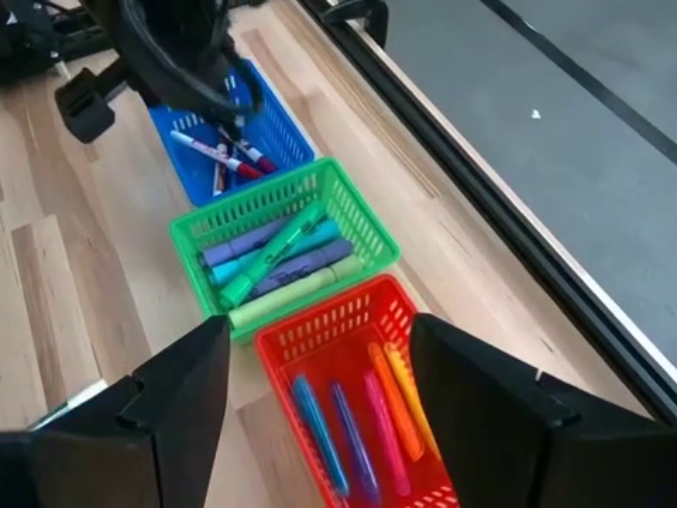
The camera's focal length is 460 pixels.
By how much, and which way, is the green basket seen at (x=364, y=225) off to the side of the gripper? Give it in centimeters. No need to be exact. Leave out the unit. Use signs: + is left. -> -6
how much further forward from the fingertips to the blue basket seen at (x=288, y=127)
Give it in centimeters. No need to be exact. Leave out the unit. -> 33
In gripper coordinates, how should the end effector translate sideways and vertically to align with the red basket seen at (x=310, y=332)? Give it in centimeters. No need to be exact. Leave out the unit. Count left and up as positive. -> -1, -12
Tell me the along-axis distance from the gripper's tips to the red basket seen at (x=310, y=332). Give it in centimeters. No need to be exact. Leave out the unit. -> 20
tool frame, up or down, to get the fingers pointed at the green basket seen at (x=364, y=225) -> down
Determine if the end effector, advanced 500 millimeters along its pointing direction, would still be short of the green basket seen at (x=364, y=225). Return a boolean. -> False
